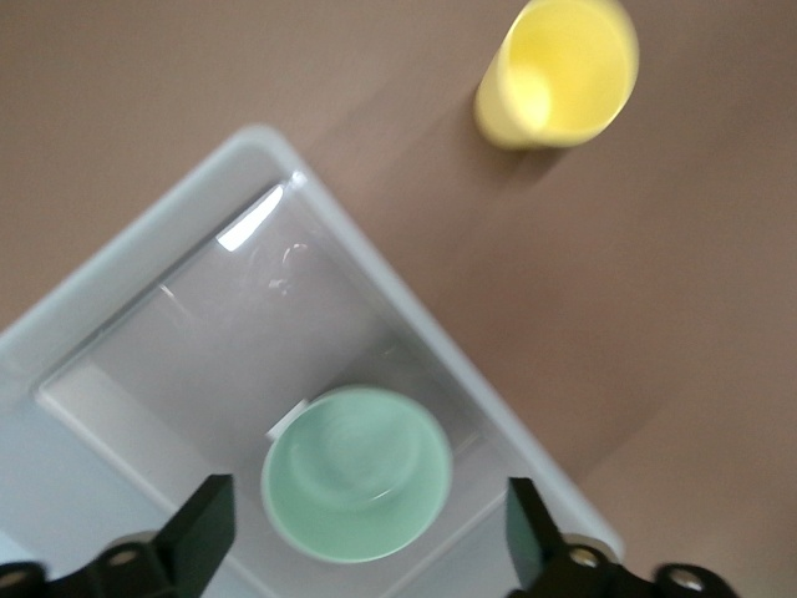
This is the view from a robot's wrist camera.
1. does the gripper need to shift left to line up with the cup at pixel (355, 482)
yes
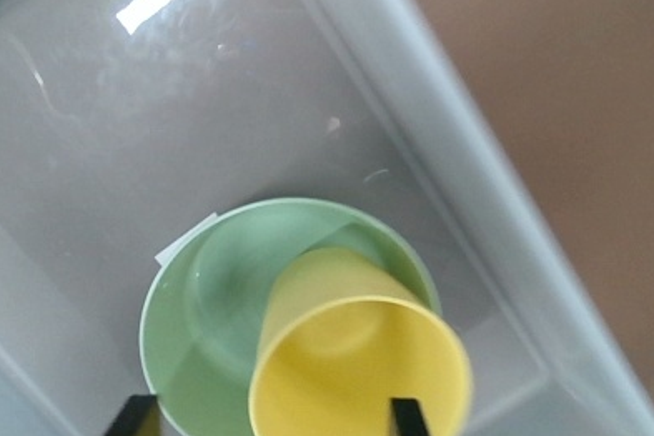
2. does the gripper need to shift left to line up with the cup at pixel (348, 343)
no
